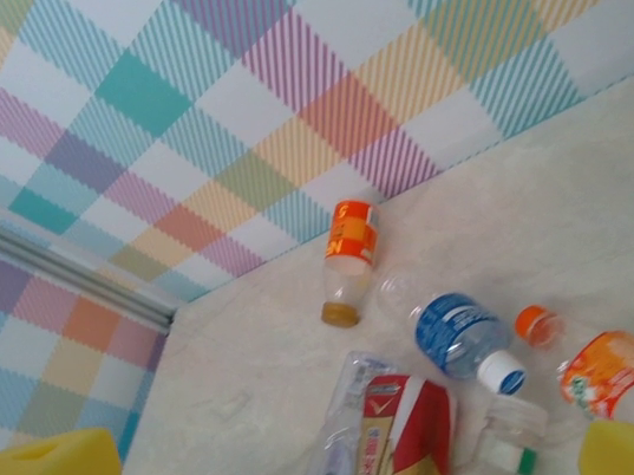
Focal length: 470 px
Can the hand, opened 10 centimeters, get around the bottle seen at (456, 331)? Reply YES or NO.
YES

What's the range from the camera to the bottle seen at (456, 331)? Use a full sentence.
The depth of the bottle seen at (456, 331) is 36.5 centimeters.

